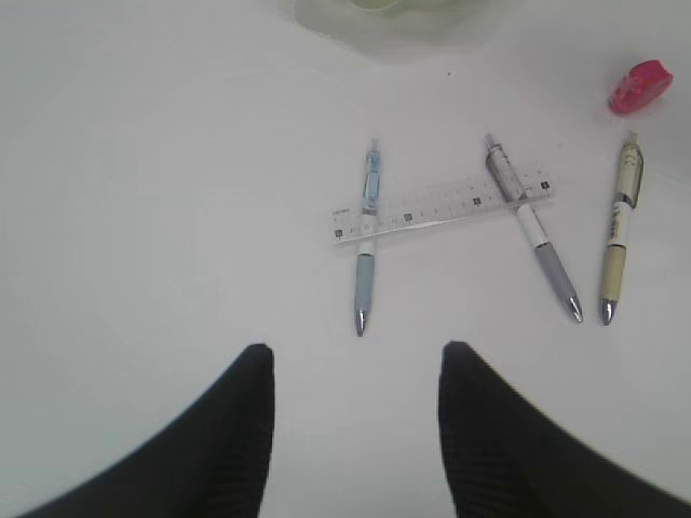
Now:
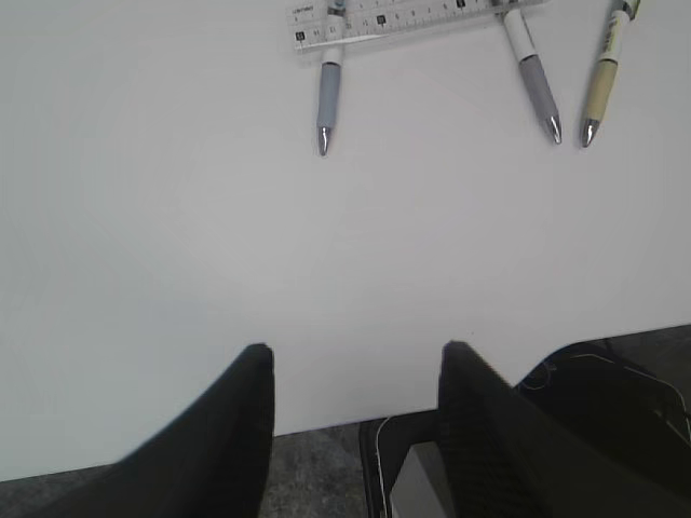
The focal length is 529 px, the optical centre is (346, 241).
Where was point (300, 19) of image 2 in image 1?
[339, 220]
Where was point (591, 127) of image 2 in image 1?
[609, 306]
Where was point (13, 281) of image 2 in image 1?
[70, 464]
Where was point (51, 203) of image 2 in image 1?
[112, 387]
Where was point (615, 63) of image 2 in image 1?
[624, 247]
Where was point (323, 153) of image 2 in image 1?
[359, 334]
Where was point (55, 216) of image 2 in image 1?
[115, 399]
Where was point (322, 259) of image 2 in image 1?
[361, 439]
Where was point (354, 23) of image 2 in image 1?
[385, 221]
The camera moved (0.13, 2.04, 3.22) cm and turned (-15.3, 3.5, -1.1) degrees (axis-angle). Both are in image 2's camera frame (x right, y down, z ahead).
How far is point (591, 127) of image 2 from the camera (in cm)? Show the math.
In image 1: (609, 306)
Lens distortion: small
Without the rotation = (609, 306) rotated by (15.3, -3.5, 1.1) degrees = (570, 169)
Shift in y = 169 - 127 = 42 px
Pixels from centre = 169 - 241 = -72 px
Depth = (focal length × move down - pixels from centre × move ahead) / shift = (529 × 2.04 - (-72) × 3.22) / 42 = (1079.16 - (-231.84)) / 42 = 1311 / 42 = 31.2 cm
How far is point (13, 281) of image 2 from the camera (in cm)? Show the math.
In image 1: (70, 464)
Lens distortion: small
Without the rotation = (70, 464) rotated by (15.3, -3.5, 1.1) degrees = (46, 310)
Shift in x = 46 - 13 = 33 px
Pixels from centre = 46 - 346 = -300 px
Depth = (focal length × move right - pixels from centre × move ahead) / shift = (529 × 0.13 - (-300) × 3.22) / 33 = (68.77 - (-966)) / 33 = 1034.77 / 33 = 31.4 cm
